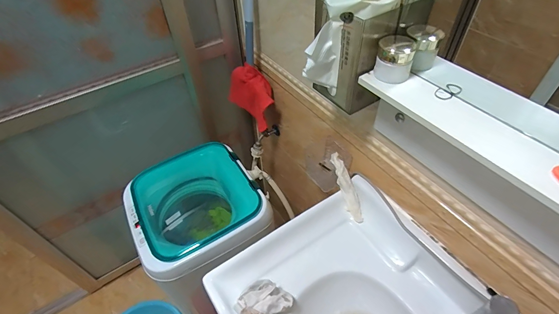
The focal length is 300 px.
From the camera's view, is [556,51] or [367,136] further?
[556,51]

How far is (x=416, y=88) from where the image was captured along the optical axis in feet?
1.695

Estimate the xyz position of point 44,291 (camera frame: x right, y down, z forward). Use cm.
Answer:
(-119.4, 68.7, 154.9)

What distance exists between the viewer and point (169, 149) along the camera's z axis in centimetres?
132.5

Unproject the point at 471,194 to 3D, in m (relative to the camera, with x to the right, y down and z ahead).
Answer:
(0.501, 0.098, 0.795)

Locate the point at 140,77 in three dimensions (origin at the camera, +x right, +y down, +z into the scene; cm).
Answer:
(-45.2, -26.0, 98.9)

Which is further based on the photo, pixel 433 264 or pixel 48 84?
pixel 48 84

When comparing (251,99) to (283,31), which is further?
(251,99)

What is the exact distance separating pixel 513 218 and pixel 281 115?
77.5 centimetres

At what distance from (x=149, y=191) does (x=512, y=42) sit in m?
2.180

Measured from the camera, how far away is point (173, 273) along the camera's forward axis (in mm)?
818

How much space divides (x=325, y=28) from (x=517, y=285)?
1.921 ft

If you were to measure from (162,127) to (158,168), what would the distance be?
265 mm

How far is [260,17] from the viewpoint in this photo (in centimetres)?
97.5

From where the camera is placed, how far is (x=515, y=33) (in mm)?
1795

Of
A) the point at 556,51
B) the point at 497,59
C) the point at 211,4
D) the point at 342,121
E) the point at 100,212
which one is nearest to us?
the point at 342,121

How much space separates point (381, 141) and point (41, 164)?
106.4cm

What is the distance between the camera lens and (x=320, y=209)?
811 mm

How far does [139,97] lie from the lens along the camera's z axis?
1.054 meters

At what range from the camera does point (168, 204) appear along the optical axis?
1075mm

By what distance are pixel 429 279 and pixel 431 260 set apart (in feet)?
0.138

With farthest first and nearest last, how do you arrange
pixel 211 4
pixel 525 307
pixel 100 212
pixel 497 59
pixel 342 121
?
pixel 497 59
pixel 100 212
pixel 211 4
pixel 342 121
pixel 525 307

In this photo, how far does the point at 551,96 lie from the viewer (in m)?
1.577
